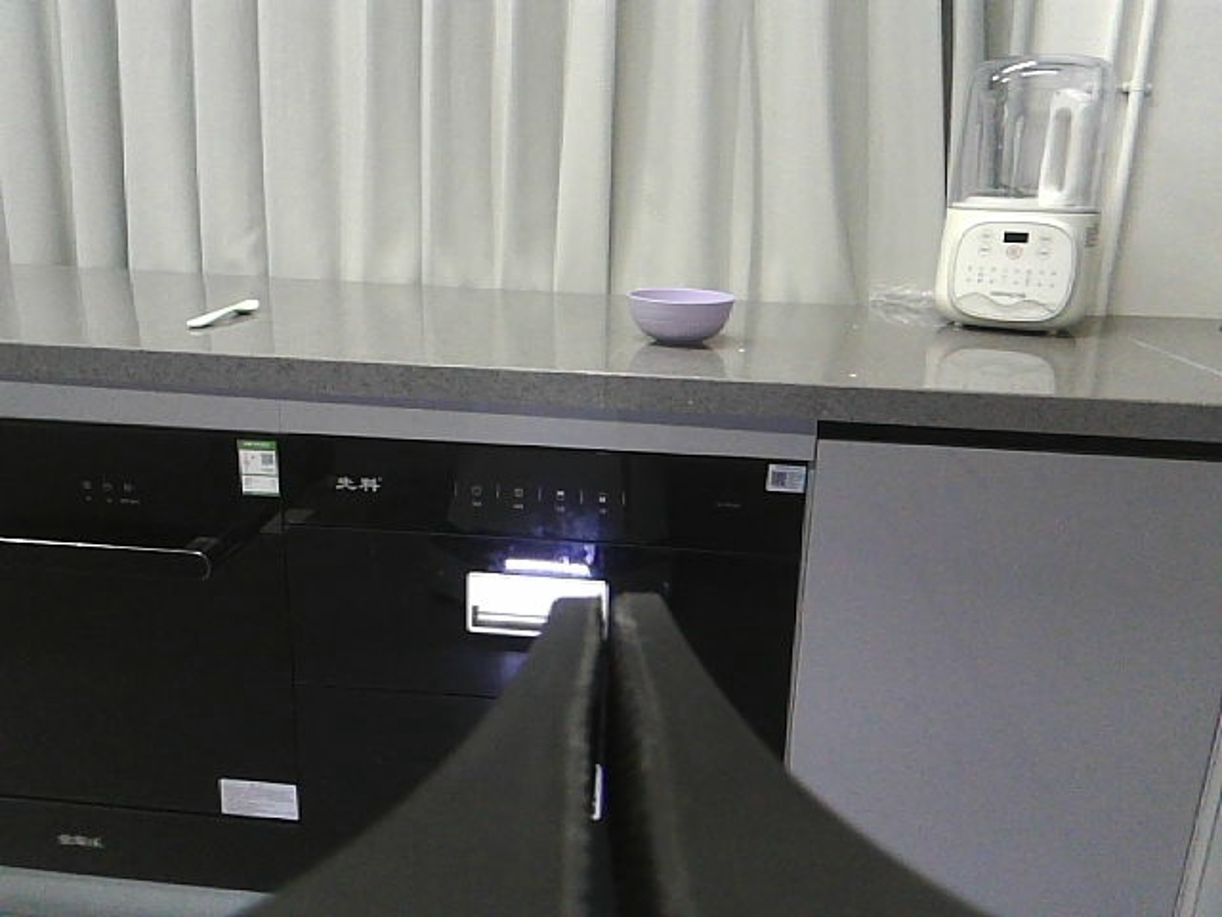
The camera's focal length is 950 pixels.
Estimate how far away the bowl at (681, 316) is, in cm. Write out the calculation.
Physical size: about 11.4 cm
Edges: (632, 316), (728, 316)
Size in the image = 728 - 632 = 96 px
Depth = focal length * physical size / size in the image = 950 * 11.4 / 96 = 112.8 cm
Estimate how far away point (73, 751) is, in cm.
120.4
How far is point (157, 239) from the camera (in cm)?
167.9
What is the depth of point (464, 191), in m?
1.603
